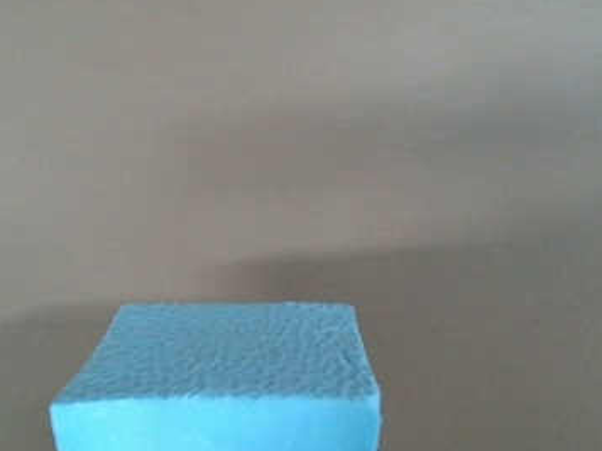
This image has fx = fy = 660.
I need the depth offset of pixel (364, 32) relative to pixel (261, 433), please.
The depth gap between pixel (261, 433) and the farther pixel (364, 32) is 13.8cm.
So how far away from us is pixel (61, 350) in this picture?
The image puts pixel (61, 350) at a depth of 23.5cm.
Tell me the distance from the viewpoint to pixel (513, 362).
The camera is separated from pixel (513, 362) by 26.7cm.
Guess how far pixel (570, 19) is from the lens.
Relative to the camera, pixel (570, 19) sits at a depth of 26.1cm.
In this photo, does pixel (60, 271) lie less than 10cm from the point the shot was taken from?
no
